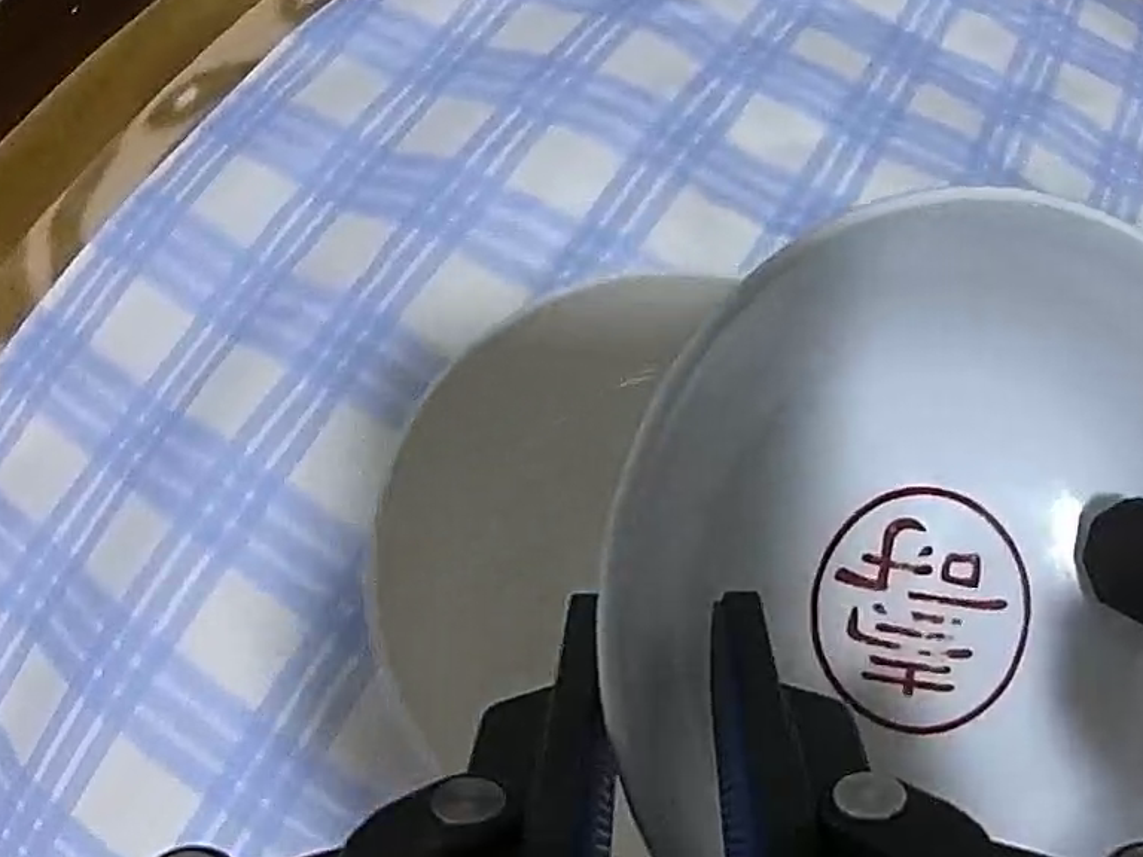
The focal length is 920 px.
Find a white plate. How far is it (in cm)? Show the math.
Position in the image: (511, 456)
Edge pixels: (406, 710), (607, 281)
Apparent size = √((607 − 406)² + (710 − 281)²) = 474 px
True size ≈ 10.0 cm
Depth = focal length × true size / apparent size = 920 × 10.0 / 474 = 19.4 cm
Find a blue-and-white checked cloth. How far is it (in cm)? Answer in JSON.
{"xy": [692, 33], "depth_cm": 32.5}
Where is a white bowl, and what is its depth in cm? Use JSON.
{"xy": [883, 442], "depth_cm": 14.4}
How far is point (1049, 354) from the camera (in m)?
0.140
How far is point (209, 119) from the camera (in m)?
0.301
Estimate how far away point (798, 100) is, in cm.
31.8
